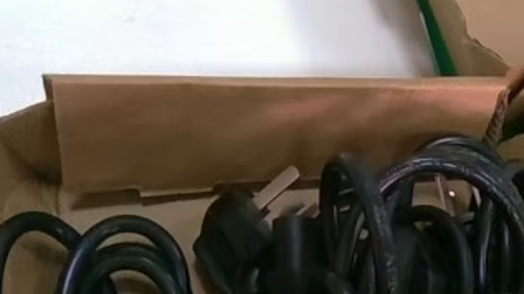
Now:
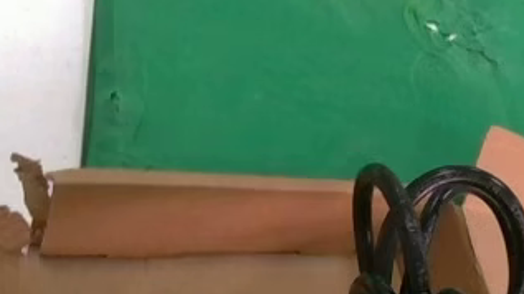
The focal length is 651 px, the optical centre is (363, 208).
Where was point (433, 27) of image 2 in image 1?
out of view
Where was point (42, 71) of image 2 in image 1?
out of view
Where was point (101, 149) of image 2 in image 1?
out of view
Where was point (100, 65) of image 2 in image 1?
out of view
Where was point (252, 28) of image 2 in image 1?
out of view
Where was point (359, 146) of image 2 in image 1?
out of view
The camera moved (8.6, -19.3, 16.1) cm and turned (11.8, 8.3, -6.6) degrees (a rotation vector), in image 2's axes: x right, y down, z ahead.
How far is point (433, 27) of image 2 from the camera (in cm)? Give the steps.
Match in image 1: out of view, so can't triangulate
Estimated depth: about 46.3 cm
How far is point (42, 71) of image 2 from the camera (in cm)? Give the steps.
Match in image 1: out of view, so can't triangulate
Estimated depth: about 30.5 cm
